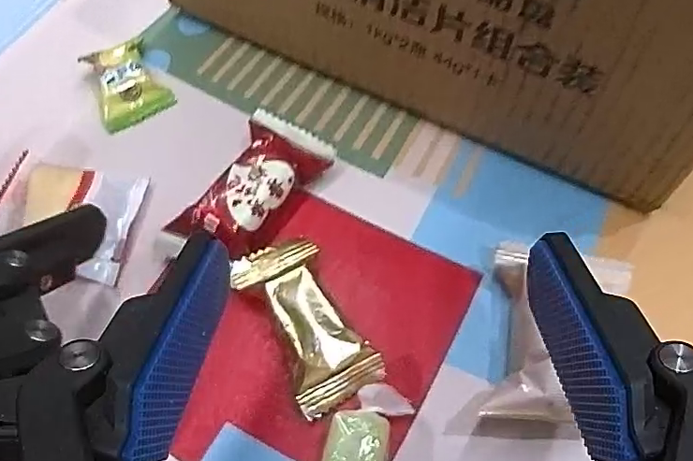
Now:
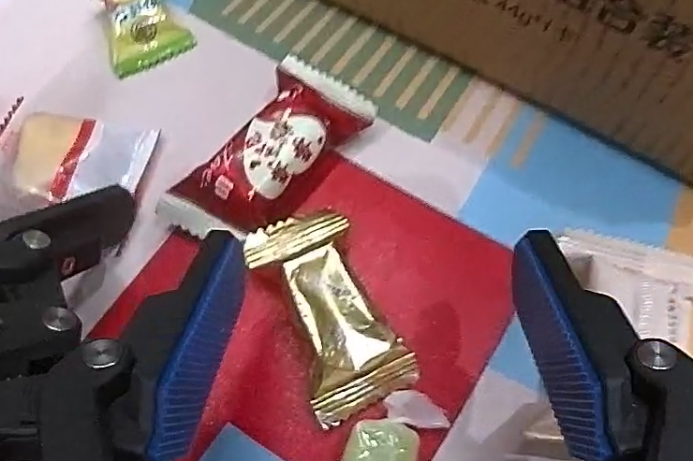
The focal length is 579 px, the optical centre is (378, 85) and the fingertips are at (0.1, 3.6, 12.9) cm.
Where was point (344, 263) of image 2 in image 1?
[316, 281]
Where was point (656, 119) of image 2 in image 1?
[578, 145]
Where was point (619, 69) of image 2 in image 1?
[541, 106]
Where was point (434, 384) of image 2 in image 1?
[399, 378]
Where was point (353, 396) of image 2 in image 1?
[331, 392]
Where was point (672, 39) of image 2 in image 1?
[582, 79]
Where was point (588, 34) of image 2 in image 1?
[511, 78]
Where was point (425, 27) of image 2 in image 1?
[375, 78]
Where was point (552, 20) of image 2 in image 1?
[481, 68]
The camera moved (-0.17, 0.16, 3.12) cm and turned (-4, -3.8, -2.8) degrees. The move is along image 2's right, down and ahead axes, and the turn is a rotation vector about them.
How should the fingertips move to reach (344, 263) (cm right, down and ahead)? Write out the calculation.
In image 1: (316, 281)
Lens distortion: too large to triangulate
Depth by eye ≈ 14.4 cm
Right of the camera ≈ -0.9 cm
Down from the camera ≈ 4.6 cm
Offset = (right, down, depth) - fingertips = (-0.9, 4.6, 14.4) - (0.1, 3.6, 12.9) = (-1.0, 1.0, 1.5) cm
Would closing now pinch that exact spot? maybe
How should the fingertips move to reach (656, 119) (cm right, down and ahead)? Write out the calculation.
In image 1: (578, 145)
Lens distortion: too large to triangulate
Depth by eye ≈ 16.1 cm
Right of the camera ≈ 8.4 cm
Down from the camera ≈ 1.0 cm
Offset = (right, down, depth) - fingertips = (8.4, 1.0, 16.1) - (0.1, 3.6, 12.9) = (8.3, -2.6, 3.2) cm
Would closing now pinch that exact spot? no
